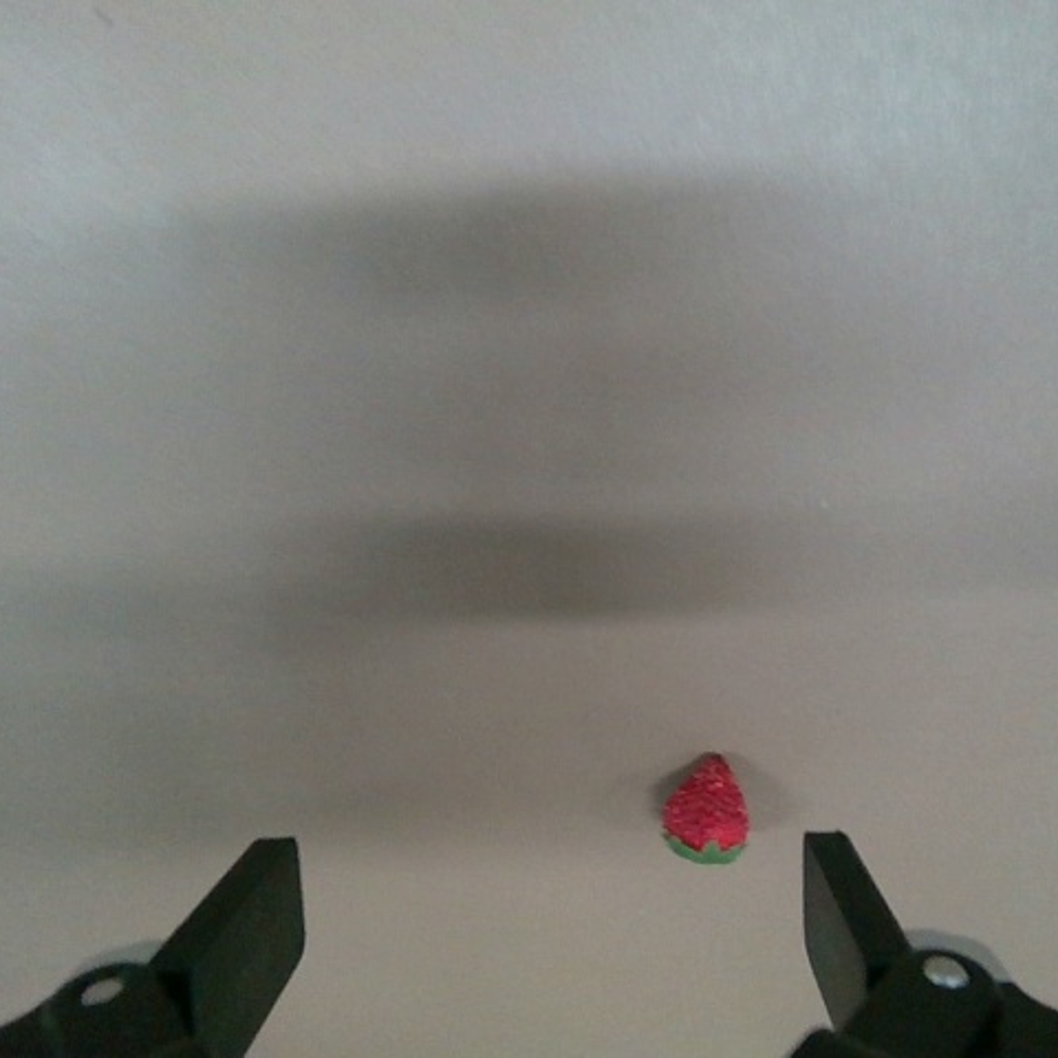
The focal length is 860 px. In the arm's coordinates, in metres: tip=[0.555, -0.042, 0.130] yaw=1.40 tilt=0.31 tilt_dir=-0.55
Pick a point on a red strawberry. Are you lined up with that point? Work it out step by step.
Red strawberry: at (706, 814)
Spot straight below the gripper: (620, 554)
Gap right in the picture: about 0.032 m
Gap up in the picture: about -0.090 m
Picture right, in the arm's axes = (cos(yaw), sin(yaw)) = (cos(1.40), sin(1.40)) = (0.170, 0.985)
Picture up, in the arm's axes = (-sin(yaw), cos(yaw)) = (-0.985, 0.170)
Move = gap right * picture right + gap up * picture up = 0.032 * (0.170, 0.985) + (-0.090) * (-0.985, 0.170) = (0.094, 0.016) m
Goal = tip + move = (0.555, -0.042) + (0.094, 0.016) = (0.649, -0.026) m
Length of the move = sqrt(0.094^2 + 0.016^2) = 0.095 m
Lined up (within 0.02 m)? 0.095 >= 0.02, so no
